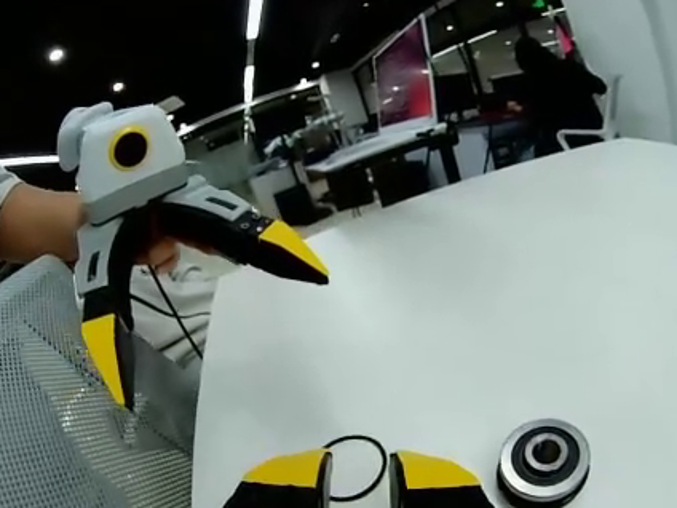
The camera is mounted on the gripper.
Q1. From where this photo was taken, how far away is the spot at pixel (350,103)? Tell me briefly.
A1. 491.9 cm or so.

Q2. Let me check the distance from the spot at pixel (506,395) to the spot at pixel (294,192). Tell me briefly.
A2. Looks like 347.3 cm.

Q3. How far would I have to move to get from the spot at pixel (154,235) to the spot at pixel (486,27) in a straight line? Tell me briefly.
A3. 421.6 cm or so.

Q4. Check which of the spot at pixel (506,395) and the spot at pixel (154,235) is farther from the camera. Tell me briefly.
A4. The spot at pixel (154,235) is deeper.

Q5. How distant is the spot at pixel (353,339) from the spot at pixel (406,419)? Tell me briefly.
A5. Looks like 9.8 cm.

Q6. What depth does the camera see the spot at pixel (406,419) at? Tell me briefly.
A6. That's 17.2 cm.

